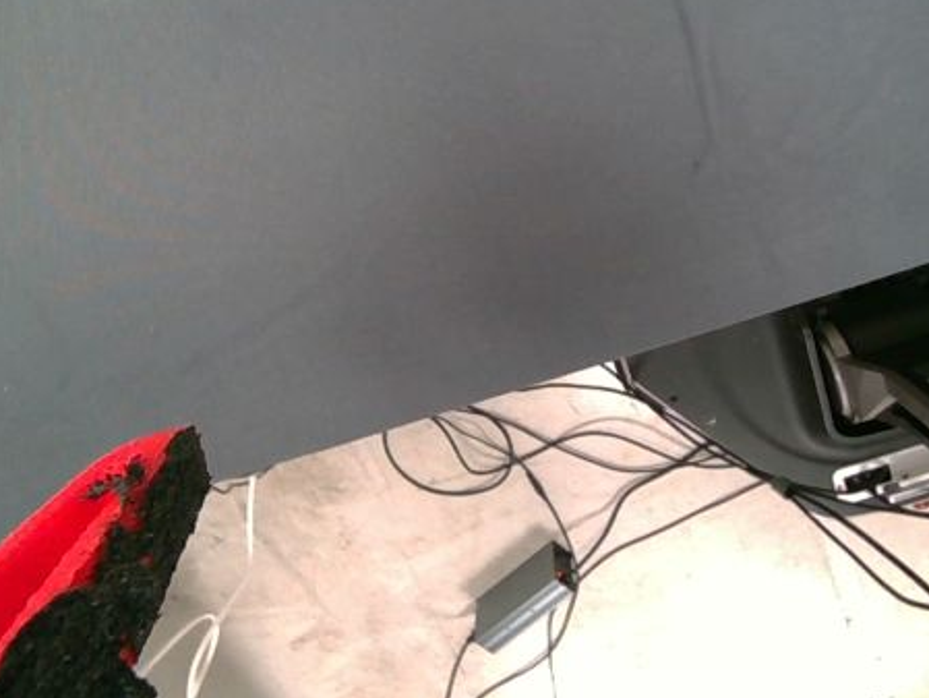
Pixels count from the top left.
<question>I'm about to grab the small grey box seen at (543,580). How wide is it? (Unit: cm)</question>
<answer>Around 10.7 cm</answer>
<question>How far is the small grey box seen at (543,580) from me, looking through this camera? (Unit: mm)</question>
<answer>Around 1606 mm</answer>
